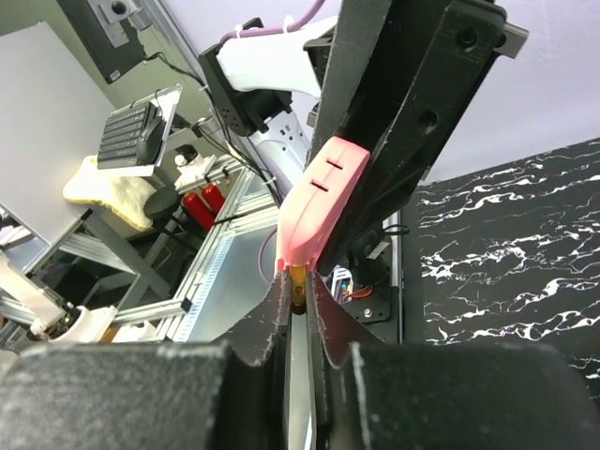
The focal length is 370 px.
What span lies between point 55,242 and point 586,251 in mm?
2287

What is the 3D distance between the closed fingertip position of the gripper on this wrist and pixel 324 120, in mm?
71

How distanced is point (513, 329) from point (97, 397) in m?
0.557

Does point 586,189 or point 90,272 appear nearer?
point 586,189

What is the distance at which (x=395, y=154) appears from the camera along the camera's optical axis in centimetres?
15.8

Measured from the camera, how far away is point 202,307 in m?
0.856

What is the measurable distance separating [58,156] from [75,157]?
0.098 m

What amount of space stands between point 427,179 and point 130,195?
1.915m

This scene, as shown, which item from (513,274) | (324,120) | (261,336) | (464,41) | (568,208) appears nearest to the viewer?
(261,336)

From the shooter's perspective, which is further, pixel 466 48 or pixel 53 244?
pixel 53 244

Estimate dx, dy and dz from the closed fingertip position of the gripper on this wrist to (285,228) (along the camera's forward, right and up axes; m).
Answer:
(-0.018, -0.005, 0.020)

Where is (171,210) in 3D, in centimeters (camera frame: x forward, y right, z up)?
(221.5, -80.1, 11.2)

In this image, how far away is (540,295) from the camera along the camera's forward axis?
19.74 inches

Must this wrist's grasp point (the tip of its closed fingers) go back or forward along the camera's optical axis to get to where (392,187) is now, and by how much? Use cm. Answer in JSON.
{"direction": "forward", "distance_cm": 3.1}

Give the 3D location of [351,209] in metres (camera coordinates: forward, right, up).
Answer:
(0.163, 0.021, 0.009)

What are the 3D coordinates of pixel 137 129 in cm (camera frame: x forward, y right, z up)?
(79.9, -36.4, 21.7)

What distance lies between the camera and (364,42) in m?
0.153

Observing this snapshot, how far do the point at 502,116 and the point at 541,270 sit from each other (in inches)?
14.07

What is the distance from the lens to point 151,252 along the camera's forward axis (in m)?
2.678

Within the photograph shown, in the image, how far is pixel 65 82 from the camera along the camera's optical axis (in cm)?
219.7

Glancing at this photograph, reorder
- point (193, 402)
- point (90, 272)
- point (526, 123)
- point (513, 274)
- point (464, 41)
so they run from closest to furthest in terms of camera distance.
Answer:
point (193, 402)
point (464, 41)
point (513, 274)
point (526, 123)
point (90, 272)

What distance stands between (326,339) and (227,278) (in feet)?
2.783

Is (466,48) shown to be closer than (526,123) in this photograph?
Yes

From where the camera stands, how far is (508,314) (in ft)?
1.653

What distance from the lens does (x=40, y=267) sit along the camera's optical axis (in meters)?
1.918

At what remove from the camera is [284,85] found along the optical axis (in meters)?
0.385

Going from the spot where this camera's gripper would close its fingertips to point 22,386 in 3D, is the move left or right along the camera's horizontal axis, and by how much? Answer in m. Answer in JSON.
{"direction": "left", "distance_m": 0.023}
